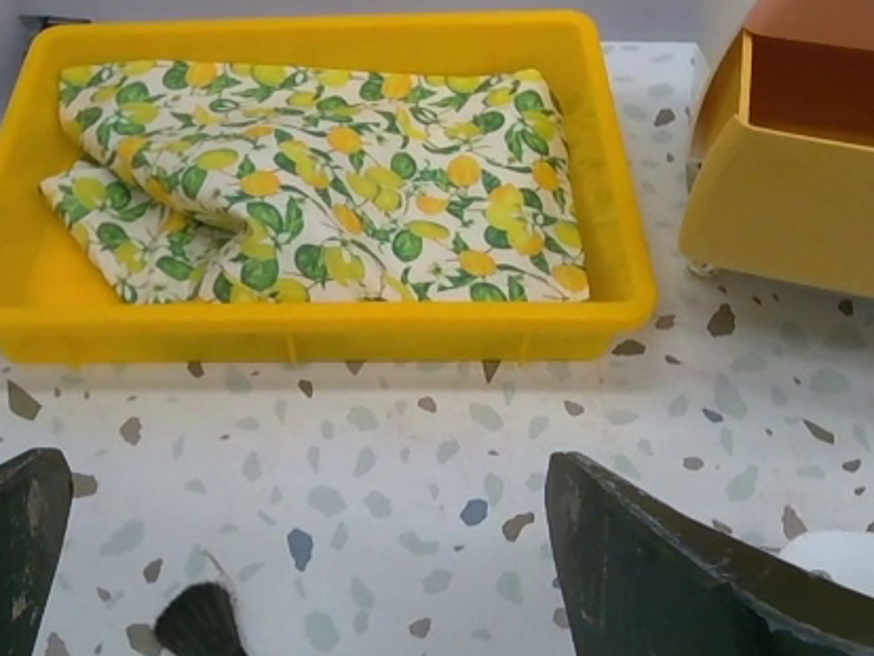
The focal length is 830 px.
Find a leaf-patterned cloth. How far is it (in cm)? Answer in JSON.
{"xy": [226, 182], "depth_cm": 45.4}
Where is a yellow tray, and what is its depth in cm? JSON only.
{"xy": [22, 285], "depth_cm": 49.5}
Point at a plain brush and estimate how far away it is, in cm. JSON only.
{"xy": [199, 629], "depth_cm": 38.0}
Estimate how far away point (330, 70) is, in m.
0.565
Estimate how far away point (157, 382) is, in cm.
46.8
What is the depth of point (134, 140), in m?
0.508
